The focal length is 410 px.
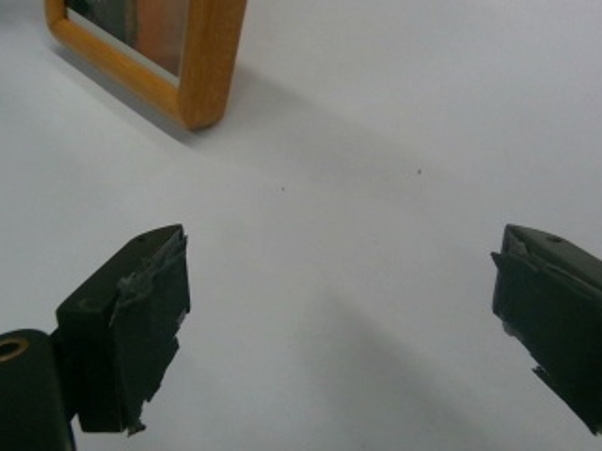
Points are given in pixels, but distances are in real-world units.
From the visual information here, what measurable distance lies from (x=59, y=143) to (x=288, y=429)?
16.2cm

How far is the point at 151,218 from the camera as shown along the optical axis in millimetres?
168

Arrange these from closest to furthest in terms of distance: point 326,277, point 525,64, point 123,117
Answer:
point 326,277
point 123,117
point 525,64

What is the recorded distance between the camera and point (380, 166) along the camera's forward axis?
18.3 centimetres

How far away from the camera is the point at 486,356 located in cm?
13.8

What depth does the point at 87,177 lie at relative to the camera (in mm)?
180

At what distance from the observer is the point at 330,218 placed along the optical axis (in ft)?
0.55

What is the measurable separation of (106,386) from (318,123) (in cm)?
15.7

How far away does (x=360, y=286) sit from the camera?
15.2cm

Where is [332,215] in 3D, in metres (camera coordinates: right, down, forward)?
(0.013, -0.004, 0.169)

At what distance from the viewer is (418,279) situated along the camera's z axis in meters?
0.15

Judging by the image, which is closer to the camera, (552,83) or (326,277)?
(326,277)

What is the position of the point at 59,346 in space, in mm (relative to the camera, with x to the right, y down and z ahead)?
(-39, 19, 66)

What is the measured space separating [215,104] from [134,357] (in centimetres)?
13.9

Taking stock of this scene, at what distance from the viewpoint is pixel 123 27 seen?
0.20m

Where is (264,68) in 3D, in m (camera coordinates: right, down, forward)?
(-0.020, -0.085, 0.222)

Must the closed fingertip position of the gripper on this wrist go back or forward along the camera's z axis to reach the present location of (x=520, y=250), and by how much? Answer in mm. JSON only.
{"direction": "back", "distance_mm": 27}

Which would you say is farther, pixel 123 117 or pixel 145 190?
pixel 123 117

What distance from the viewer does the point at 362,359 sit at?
13.7 centimetres

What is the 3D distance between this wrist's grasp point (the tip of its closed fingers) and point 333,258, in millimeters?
46

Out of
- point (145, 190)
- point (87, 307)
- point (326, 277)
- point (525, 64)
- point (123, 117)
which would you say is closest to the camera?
point (87, 307)

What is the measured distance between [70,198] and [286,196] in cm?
9.2

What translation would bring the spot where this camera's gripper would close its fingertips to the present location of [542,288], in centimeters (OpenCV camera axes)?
(3.7, 0.6, -3.3)

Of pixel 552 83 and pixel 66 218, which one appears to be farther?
pixel 552 83

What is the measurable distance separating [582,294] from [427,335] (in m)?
0.08

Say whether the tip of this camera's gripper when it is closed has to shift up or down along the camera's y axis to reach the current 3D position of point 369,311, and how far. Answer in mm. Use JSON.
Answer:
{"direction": "down", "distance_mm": 24}

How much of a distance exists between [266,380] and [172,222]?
2.92 inches
